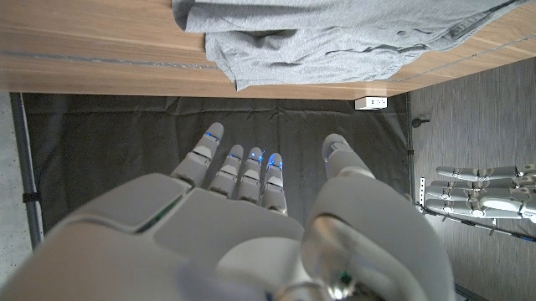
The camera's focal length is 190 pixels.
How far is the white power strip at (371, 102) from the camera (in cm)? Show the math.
True size ≈ 16.2 cm
Opposite edges: (355, 102), (386, 102)
Size in the image = 386 - 355 = 31 px
Distance from the camera = focal length · true size / size in the image = 190 · 16.2 / 31 = 99.3 cm
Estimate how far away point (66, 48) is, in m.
0.32
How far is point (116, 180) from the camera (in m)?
0.62
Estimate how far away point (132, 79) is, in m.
0.47
